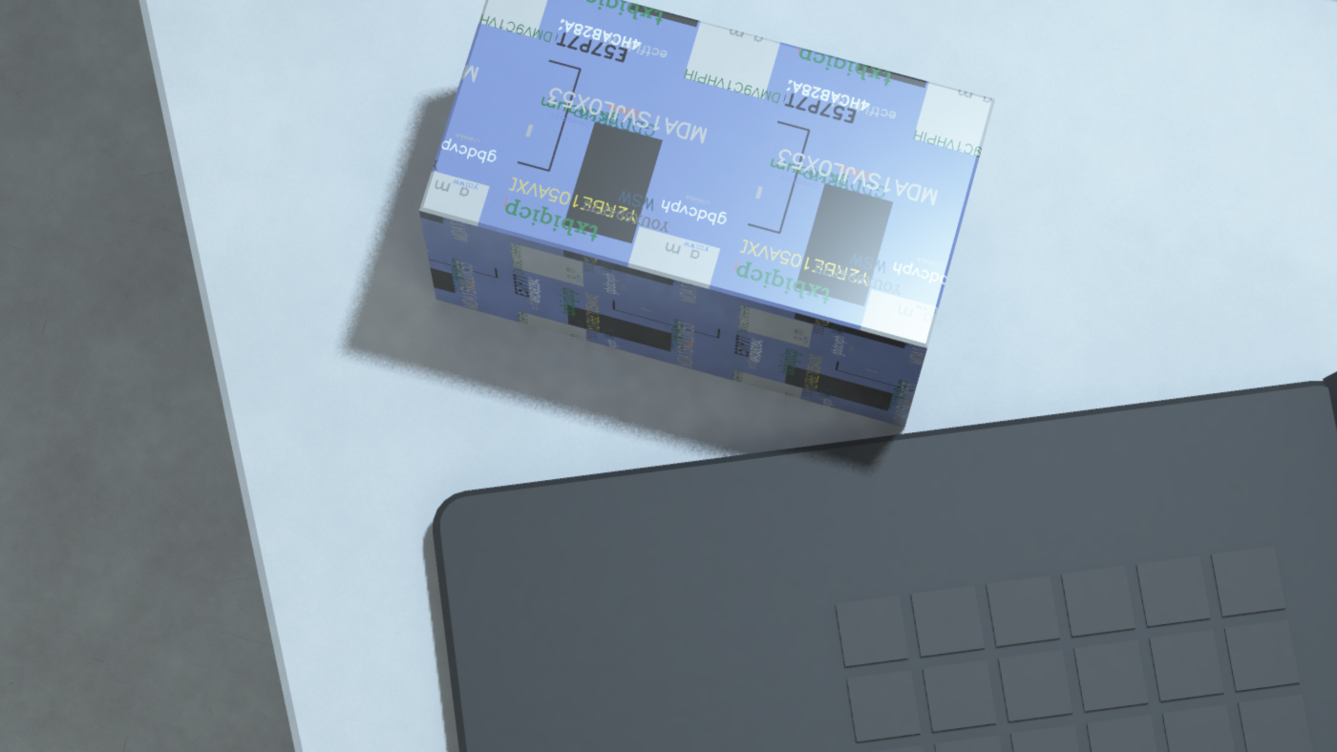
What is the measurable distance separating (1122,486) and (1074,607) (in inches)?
1.34

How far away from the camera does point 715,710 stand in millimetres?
870

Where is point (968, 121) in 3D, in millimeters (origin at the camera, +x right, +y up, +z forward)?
(72, 61, 846)

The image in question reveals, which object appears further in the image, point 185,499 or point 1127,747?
point 185,499

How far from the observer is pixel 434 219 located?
84.3 cm

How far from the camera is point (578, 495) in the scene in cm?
88.5

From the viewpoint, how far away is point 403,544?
2.930 ft

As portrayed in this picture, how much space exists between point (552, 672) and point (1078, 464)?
143mm

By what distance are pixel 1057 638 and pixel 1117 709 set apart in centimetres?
2.3

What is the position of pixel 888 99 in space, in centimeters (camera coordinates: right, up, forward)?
(5.3, 6.6, 84.7)

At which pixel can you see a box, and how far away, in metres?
(703, 198), 0.840 metres

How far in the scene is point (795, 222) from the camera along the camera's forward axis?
838 mm

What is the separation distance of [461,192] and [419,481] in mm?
92

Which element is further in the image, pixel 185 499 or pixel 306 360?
pixel 185 499

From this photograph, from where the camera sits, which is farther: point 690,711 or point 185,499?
point 185,499

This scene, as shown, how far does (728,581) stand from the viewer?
879 mm

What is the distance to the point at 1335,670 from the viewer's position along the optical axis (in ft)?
2.868

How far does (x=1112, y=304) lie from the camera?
91.2 cm
